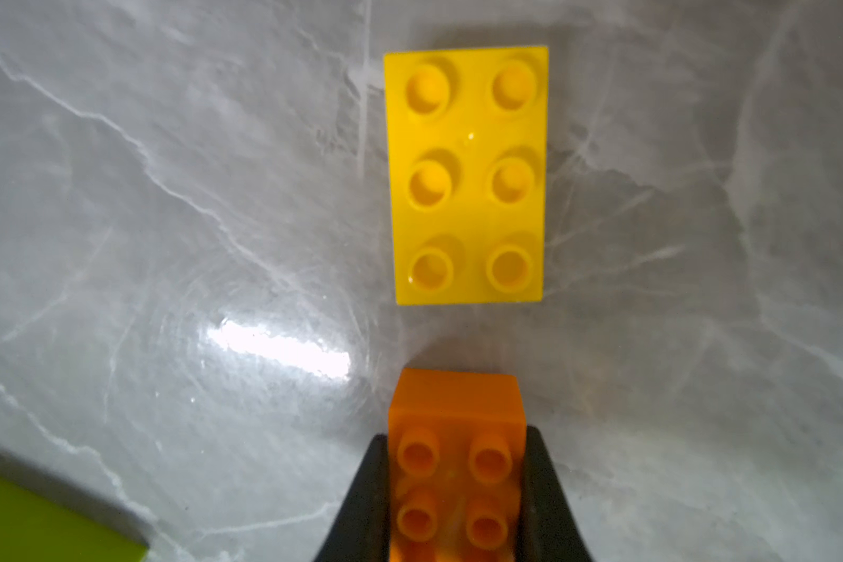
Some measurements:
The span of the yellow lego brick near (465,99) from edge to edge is 0.03 m.
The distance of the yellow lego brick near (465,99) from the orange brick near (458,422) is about 0.06 m.
